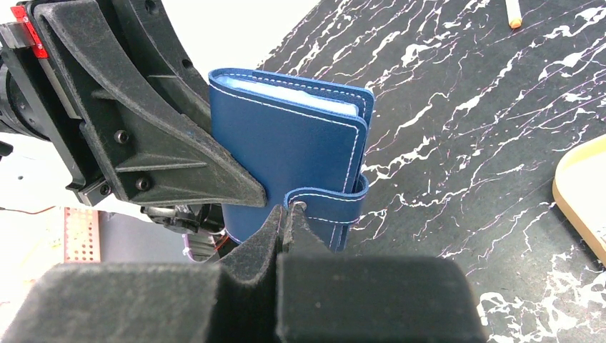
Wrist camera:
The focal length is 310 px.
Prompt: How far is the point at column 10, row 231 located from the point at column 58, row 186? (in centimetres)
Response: 67 centimetres

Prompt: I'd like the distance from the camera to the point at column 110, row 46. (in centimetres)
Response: 13 centimetres

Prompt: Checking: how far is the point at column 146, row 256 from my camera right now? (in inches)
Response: 25 inches

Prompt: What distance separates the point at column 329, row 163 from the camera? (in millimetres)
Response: 136 millimetres

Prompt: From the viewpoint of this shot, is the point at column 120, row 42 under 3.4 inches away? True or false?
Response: false

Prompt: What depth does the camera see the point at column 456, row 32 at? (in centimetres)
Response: 43 centimetres

